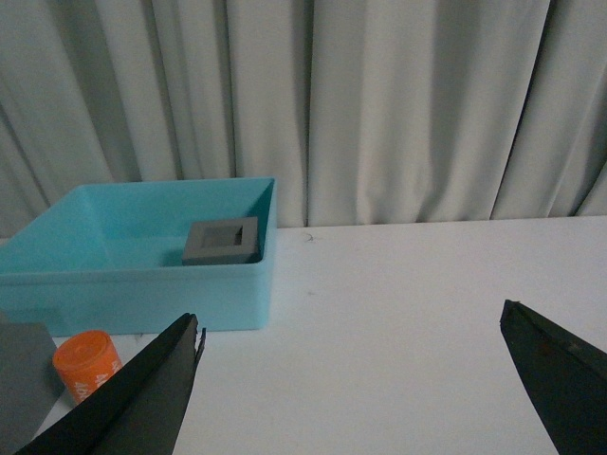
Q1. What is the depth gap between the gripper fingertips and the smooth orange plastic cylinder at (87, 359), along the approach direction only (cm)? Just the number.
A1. 14.5

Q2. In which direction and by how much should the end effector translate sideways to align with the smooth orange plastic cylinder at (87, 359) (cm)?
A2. left by 19.2

